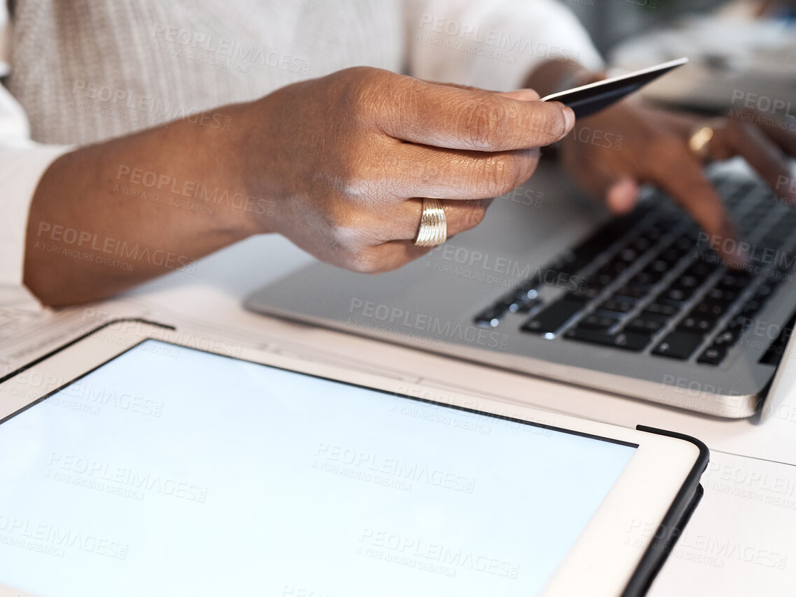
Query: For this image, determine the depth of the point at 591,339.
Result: About 21.2 inches
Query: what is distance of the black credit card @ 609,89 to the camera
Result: About 19.4 inches
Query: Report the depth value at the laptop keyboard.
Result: About 24.2 inches
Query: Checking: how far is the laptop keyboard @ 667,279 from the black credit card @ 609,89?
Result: About 6.1 inches
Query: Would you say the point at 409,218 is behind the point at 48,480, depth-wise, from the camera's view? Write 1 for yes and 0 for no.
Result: 1
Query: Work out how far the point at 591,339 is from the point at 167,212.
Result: About 8.2 inches
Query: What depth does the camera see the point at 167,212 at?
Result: About 22.3 inches
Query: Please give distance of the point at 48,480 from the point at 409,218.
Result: About 7.1 inches
